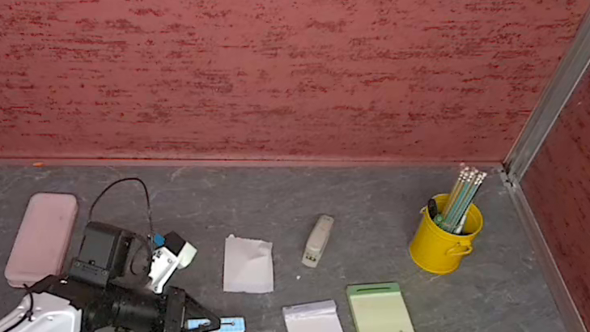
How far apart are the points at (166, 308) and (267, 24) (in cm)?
53.6
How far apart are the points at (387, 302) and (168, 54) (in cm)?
58.4
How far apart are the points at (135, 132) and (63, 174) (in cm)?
17.4
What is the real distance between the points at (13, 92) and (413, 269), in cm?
82.6
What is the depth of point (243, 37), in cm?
102.4
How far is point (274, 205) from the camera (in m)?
1.165
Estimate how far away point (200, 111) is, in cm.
115.6
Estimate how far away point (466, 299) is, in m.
1.041
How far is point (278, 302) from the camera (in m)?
1.023
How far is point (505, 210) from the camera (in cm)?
118.5
